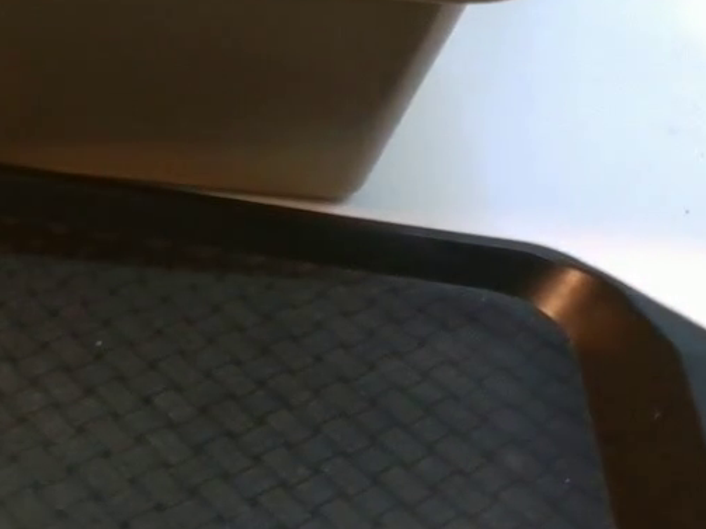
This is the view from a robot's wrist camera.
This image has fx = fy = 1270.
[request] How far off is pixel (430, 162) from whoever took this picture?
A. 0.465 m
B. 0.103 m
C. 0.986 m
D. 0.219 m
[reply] A.
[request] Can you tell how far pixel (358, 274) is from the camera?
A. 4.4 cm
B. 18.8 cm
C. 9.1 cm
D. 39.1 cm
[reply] D.
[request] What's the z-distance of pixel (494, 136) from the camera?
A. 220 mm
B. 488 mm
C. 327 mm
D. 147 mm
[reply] B.
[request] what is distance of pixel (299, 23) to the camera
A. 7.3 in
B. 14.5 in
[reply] B.
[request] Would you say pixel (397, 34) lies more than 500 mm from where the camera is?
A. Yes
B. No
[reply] B.
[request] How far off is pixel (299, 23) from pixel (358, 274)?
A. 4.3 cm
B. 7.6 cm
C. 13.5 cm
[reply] B.
